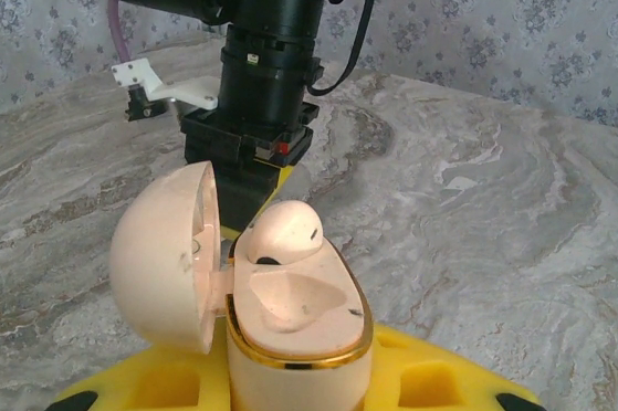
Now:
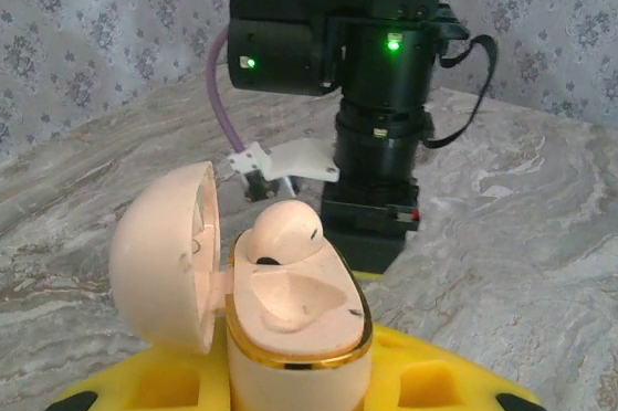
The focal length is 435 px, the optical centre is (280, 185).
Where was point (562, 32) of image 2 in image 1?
[510, 17]
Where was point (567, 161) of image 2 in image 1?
[524, 149]
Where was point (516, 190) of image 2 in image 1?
[480, 181]
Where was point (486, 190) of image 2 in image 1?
[450, 182]
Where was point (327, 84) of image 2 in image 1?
moved
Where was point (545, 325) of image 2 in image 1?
[529, 330]
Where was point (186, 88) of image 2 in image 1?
[112, 78]
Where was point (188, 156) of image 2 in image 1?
[116, 154]
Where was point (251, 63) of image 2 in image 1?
moved
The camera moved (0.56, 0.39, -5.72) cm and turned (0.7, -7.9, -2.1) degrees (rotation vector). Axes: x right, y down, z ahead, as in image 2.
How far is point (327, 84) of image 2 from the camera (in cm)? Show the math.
Same point in image 1: it moved, so can't triangulate
Estimated depth ≈ 24.6 cm
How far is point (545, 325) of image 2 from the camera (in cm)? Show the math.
Same point in image 1: (529, 330)
Lens distortion: small
Corrected for the turn = (529, 330) rotated by (-0.7, 7.9, 2.1) degrees = (611, 361)
Parallax in x = 611 - 545 = 66 px
Pixels from centre = 611 - 280 = 331 px
Depth = (focal length * move right - pixels from centre * move ahead) / parallax = (435 * 0.56 - 331 * (-5.72)) / 66 = (243.6 - (-1893.32)) / 66 = 2136.92 / 66 = 32.4 cm
